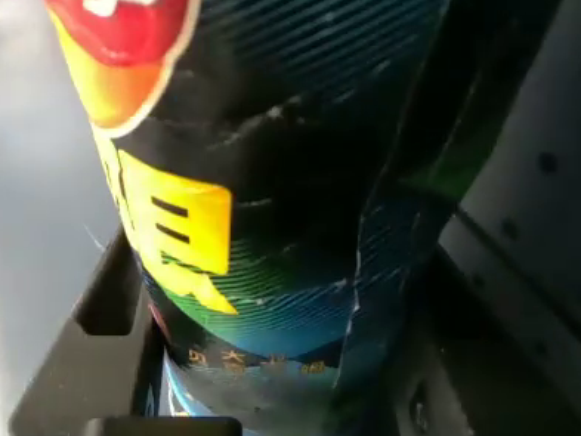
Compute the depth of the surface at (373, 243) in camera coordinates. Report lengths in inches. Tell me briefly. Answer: The depth of the surface at (373, 243) is 2.4 in.
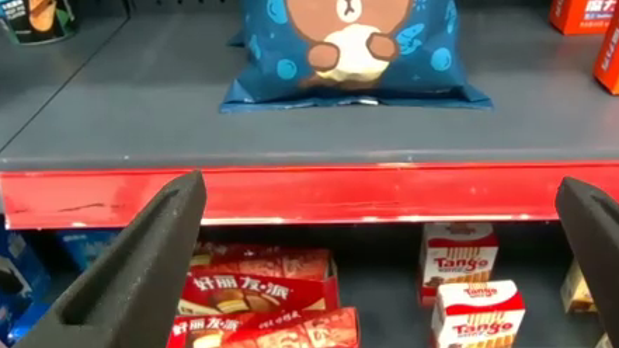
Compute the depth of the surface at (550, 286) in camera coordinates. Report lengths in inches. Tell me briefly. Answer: The depth of the surface at (550, 286) is 26.3 in.
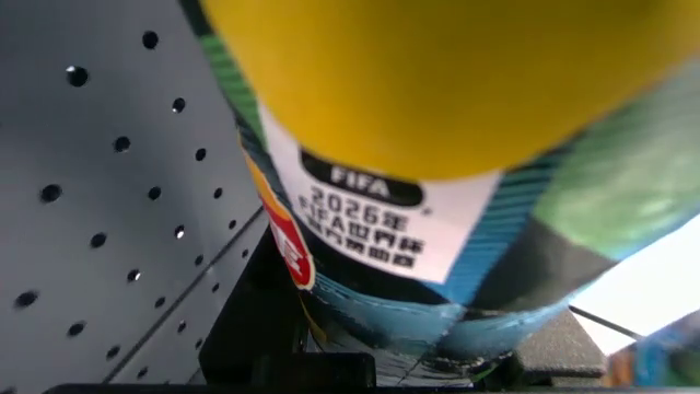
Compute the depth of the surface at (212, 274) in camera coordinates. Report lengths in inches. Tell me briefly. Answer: The depth of the surface at (212, 274) is 7.3 in.
